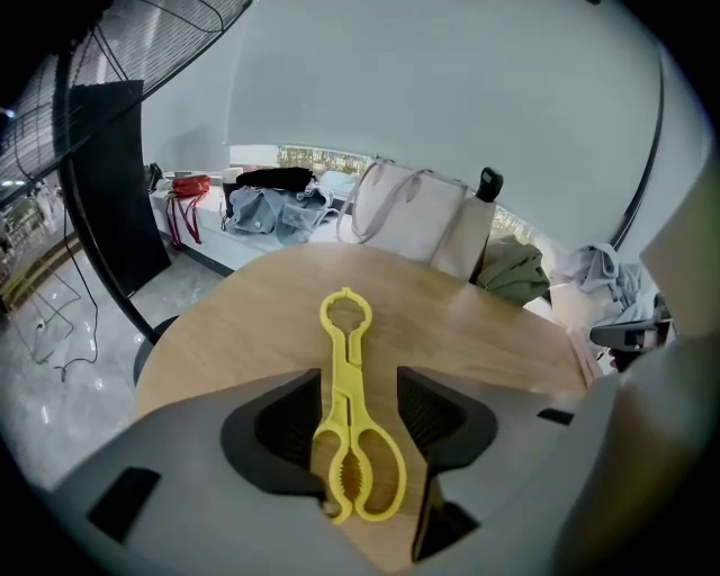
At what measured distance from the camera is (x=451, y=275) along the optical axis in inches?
14.44

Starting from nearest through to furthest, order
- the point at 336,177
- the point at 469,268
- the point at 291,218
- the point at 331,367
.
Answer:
1. the point at 331,367
2. the point at 469,268
3. the point at 291,218
4. the point at 336,177

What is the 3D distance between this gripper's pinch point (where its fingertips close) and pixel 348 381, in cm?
4.3

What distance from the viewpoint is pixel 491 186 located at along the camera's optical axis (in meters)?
0.204

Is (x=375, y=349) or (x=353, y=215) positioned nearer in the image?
(x=375, y=349)

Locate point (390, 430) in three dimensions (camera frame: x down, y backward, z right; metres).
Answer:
(0.124, -0.118, 0.026)

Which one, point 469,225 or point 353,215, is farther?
point 353,215

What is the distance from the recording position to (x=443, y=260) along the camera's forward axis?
1.197 feet

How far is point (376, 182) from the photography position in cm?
40.8

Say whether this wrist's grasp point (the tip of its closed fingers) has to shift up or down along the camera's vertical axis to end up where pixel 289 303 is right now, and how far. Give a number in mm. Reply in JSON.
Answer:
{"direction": "up", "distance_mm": 33}

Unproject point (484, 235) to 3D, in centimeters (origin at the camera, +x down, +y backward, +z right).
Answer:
(-10.6, -29.8, 25.7)

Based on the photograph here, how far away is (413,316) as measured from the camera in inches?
8.96

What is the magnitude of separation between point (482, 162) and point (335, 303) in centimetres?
59.1

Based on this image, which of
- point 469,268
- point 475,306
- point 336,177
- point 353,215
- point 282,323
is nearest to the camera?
point 282,323

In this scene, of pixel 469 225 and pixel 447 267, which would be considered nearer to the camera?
pixel 469 225

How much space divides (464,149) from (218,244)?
3.273ft

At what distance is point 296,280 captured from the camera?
231 mm

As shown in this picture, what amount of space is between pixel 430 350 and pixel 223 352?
22.6cm

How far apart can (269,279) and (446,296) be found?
0.944 feet

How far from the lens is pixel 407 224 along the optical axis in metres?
0.345

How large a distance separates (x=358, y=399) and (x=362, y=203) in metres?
0.447

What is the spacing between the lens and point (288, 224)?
0.409 metres

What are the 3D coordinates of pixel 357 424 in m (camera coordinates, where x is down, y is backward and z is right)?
(0.107, -0.110, -0.002)

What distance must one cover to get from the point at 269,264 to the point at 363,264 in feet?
0.517

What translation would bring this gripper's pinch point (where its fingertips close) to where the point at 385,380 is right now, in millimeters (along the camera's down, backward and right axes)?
(39, -43, 17)

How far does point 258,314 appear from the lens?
176 millimetres

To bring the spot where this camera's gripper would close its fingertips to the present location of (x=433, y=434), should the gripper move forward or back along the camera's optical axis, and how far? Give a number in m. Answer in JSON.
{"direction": "back", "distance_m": 0.051}
